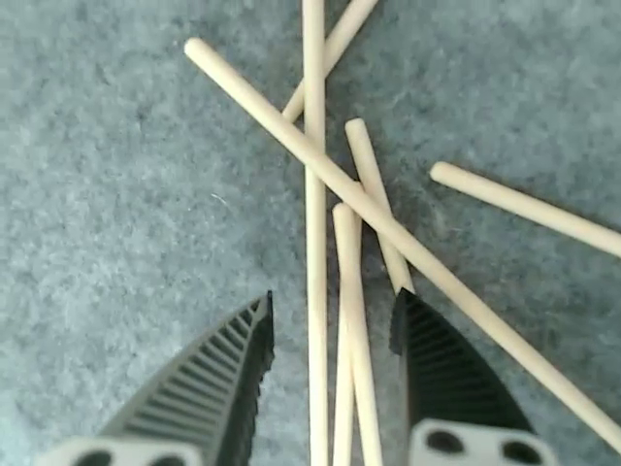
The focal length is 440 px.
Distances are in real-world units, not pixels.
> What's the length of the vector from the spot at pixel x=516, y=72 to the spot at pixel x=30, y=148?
It's about 15.0cm.
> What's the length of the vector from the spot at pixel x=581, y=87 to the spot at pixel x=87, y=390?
It's about 18.2cm.
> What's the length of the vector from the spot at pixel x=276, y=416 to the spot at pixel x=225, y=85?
It's about 10.6cm.
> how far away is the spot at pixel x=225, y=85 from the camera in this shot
Estimated at 12.8cm.
